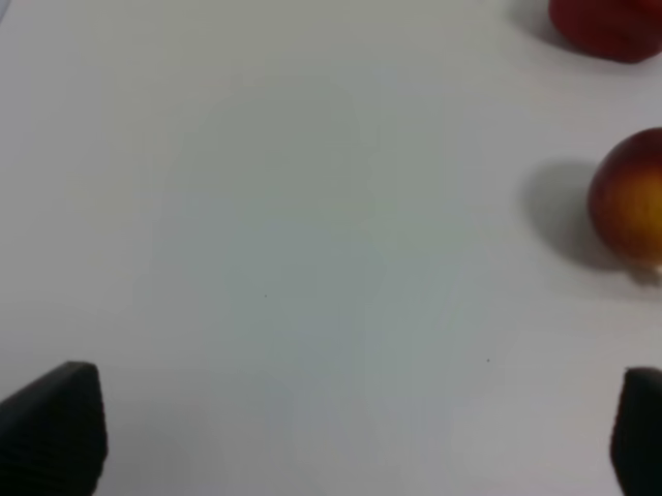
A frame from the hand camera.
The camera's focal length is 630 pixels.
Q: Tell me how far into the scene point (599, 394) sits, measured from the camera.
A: 35 cm
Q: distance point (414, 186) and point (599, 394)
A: 17 cm
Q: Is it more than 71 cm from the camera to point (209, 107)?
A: nope
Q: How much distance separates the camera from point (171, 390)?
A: 35 cm
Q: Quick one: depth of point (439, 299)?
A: 38 cm
